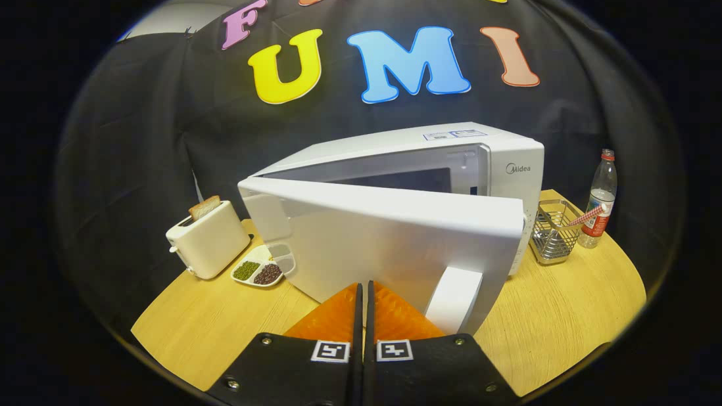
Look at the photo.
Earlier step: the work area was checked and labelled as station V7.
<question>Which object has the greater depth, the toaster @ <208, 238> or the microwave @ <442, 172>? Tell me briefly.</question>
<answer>Farther: the toaster</answer>
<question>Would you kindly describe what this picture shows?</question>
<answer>A gripper with orange fingers faces a white microwave with its door ajar on a wooden table, with a toaster, a divided dish, a wire basket and a bottle around it, and colourful letters on a black backdrop behind.</answer>
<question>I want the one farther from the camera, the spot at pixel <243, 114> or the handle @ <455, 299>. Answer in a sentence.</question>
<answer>The spot at pixel <243, 114> is further away.</answer>
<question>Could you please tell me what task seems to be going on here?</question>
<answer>Opening or closing a microwave door</answer>
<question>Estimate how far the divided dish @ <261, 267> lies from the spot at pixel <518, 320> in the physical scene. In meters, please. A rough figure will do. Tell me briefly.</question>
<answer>0.52 metres or so.</answer>
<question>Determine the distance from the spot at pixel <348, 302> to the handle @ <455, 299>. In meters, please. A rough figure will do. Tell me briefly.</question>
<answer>roughly 0.06 metres</answer>
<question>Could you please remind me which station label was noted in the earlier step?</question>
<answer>V7</answer>
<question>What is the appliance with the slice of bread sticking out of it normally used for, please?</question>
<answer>Toasting bread</answer>
